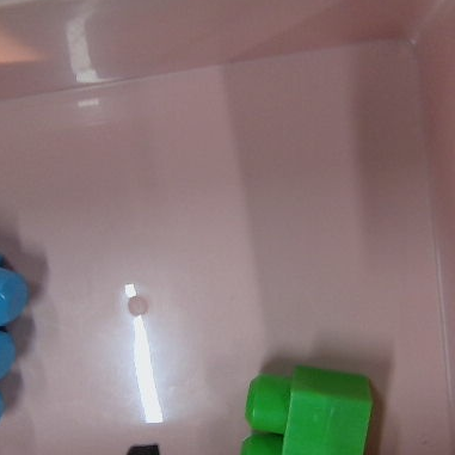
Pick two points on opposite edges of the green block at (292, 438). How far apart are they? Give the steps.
True size: about 5.9 cm
Opposite edges: (255, 433), (363, 450)
Apparent size = sqrt((363 - 255)^2 + (450 - 433)^2) = 109 px
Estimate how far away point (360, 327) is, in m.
0.296
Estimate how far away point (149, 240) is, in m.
0.296
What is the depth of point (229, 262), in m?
0.295
